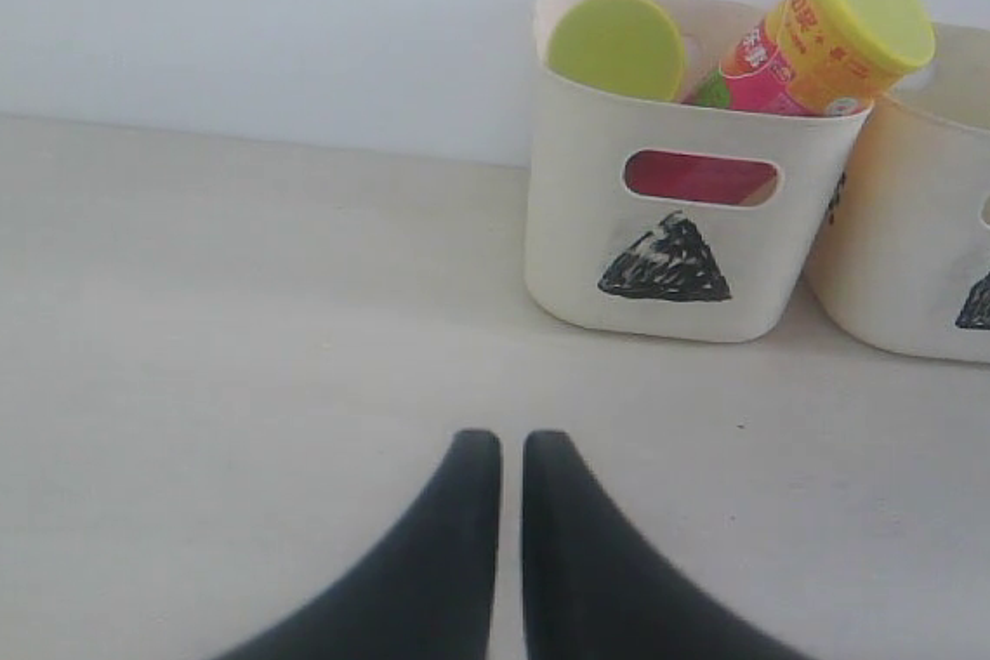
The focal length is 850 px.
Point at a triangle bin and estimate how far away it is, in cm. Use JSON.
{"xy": [667, 178], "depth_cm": 42.9}
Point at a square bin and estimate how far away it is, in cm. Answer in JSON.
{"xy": [964, 228], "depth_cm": 44.4}
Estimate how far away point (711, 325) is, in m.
0.485
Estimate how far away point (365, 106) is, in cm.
65.5
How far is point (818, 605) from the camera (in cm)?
34.7
